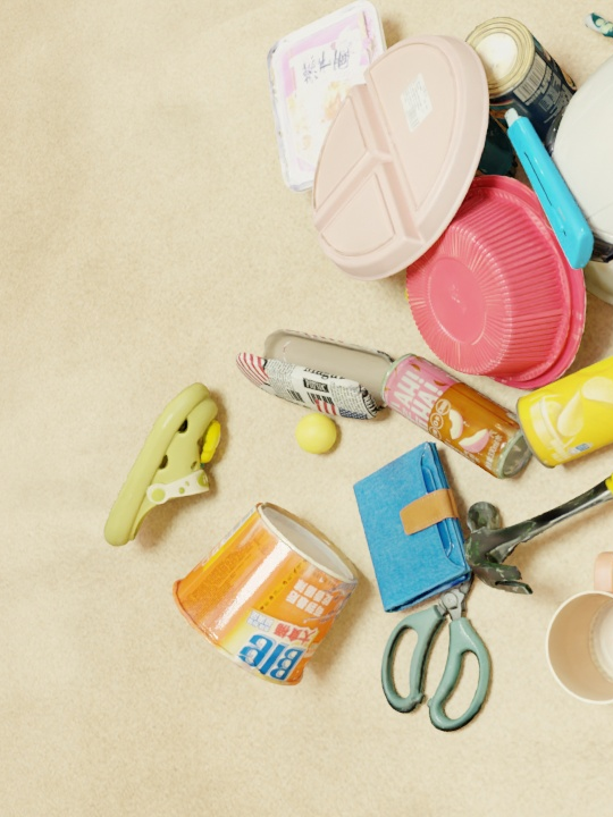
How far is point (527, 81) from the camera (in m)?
0.90
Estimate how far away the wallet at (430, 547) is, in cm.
96.0
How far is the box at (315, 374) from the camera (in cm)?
101.3
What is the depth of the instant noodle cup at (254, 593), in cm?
96.8
